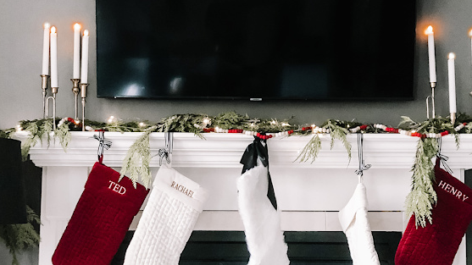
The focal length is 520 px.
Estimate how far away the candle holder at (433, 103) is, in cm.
189.5
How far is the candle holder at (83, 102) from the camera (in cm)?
178.2
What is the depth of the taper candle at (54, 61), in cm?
172.8
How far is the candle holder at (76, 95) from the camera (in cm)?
180.2
